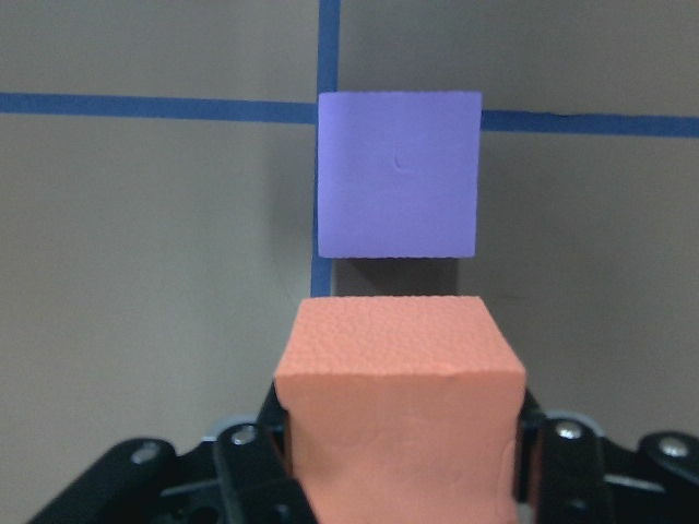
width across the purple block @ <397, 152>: 5.8 centimeters
